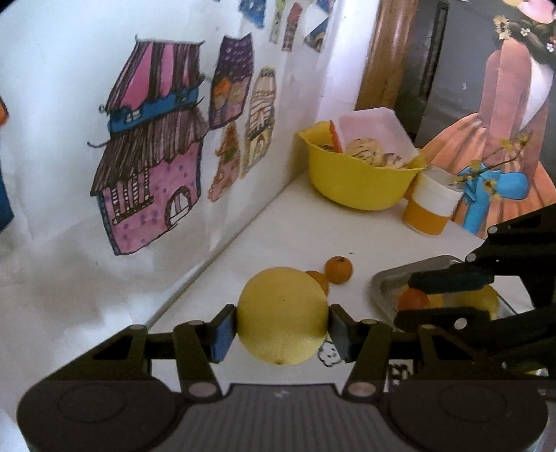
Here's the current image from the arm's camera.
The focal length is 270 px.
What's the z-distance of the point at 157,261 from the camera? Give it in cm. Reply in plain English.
Close to 15.6 cm.
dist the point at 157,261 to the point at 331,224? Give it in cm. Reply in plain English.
It's about 26.1 cm.
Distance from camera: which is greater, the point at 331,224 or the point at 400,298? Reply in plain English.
I'd go with the point at 331,224.
